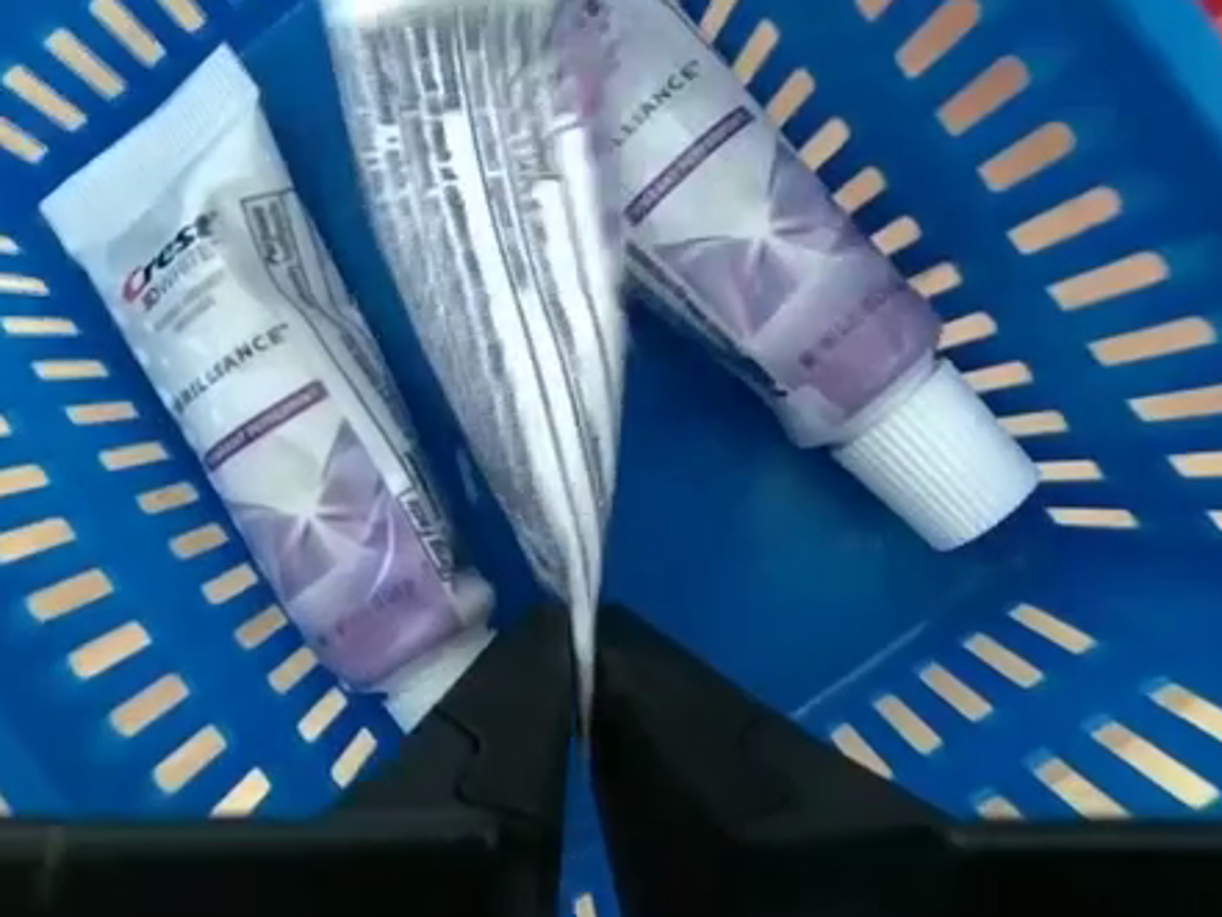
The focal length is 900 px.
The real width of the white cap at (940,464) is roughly 1.5 centimetres.
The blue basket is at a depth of 9.7 centimetres.
